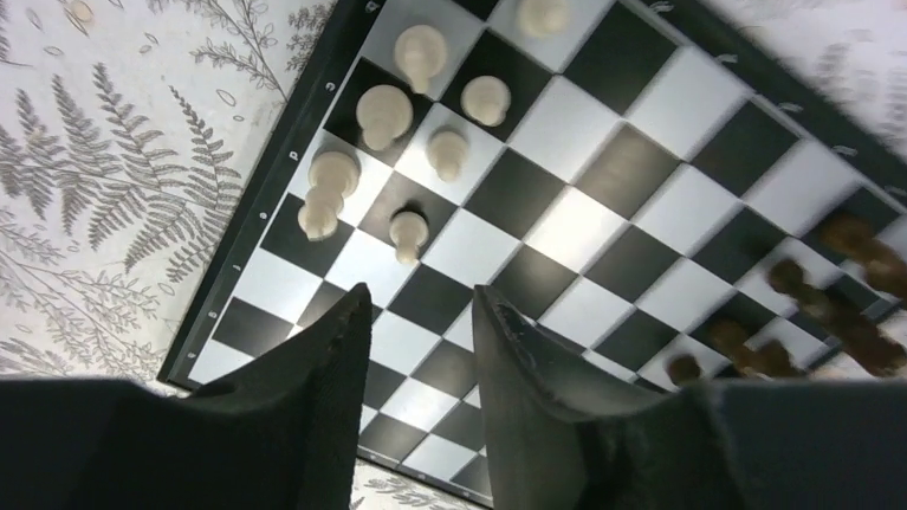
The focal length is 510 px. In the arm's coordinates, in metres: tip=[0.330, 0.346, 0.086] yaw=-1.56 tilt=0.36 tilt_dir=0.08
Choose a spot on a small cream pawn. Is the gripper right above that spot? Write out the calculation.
Small cream pawn: at (408, 226)
Where the gripper would land: (428, 195)
Offset right in the image: about -0.008 m
Offset up in the image: about -0.012 m
Image right, in the arm's axes = (cos(yaw), sin(yaw)) = (cos(-1.56), sin(-1.56)) = (0.011, -1.000)
Image up, in the arm's axes = (-sin(yaw), cos(yaw)) = (1.000, 0.011)
Move = offset right * image right + offset up * image up = -0.008 * (0.011, -1.000) + (-0.012) * (1.000, 0.011) = (-0.012, 0.008) m
New position = tip + move = (0.330, 0.346) + (-0.012, 0.008) = (0.318, 0.354) m
Length of the move = sqrt((-0.012)^2 + 0.008^2) = 0.014 m
Lined up (within 0.02 m)? 0.014 < 0.02, so yes
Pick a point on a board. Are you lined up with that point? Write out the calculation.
Board: at (659, 173)
Where the gripper would land: (428, 195)
Offset right in the image: about 0.091 m
Offset up in the image: about 0.009 m
Image right, in the arm's axes = (cos(yaw), sin(yaw)) = (cos(-1.56), sin(-1.56)) = (0.011, -1.000)
Image up, in the arm's axes = (-sin(yaw), cos(yaw)) = (1.000, 0.011)
Move = offset right * image right + offset up * image up = 0.091 * (0.011, -1.000) + 0.009 * (1.000, 0.011) = (0.010, -0.091) m
New position = tip + move = (0.330, 0.346) + (0.010, -0.091) = (0.340, 0.255) m
Length of the move = sqrt(0.010^2 + (-0.091)^2) = 0.092 m
Lined up (within 0.02 m)? 0.092 >= 0.02, so no
